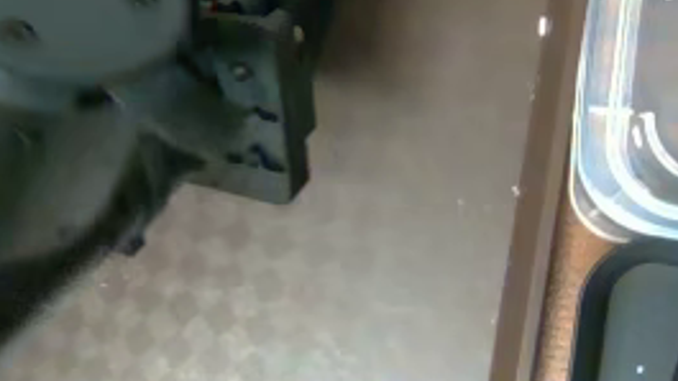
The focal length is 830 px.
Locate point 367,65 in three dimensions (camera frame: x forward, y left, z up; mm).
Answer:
(333, -11, 50)

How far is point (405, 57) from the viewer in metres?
0.329

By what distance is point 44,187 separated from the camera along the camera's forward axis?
15.1 cm

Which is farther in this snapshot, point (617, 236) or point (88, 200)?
point (617, 236)

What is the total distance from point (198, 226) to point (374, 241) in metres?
0.076

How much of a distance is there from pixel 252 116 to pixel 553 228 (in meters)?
0.125

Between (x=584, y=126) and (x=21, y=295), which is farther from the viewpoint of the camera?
(x=584, y=126)

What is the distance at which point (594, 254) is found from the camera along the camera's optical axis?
30.6cm

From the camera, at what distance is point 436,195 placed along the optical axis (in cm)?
32.4

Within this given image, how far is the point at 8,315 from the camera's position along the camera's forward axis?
0.180 meters

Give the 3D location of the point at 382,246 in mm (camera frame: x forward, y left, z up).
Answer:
(328, -16, -21)

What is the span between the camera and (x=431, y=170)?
12.78 inches

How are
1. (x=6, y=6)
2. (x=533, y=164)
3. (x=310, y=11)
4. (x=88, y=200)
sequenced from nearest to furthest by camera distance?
(x=6, y=6), (x=88, y=200), (x=310, y=11), (x=533, y=164)

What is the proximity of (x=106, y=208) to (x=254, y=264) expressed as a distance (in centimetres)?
17.4

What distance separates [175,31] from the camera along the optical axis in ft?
0.485

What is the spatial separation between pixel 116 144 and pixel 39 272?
4.2 centimetres

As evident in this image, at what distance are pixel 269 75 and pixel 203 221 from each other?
0.128 meters

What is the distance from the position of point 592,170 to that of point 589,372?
69 millimetres

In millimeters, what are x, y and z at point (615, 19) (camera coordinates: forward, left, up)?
(301, -98, 61)

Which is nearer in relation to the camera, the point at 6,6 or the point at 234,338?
the point at 6,6

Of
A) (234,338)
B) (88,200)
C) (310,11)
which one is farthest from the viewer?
(234,338)

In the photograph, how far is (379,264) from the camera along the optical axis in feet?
1.078

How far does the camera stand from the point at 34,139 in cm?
14.1
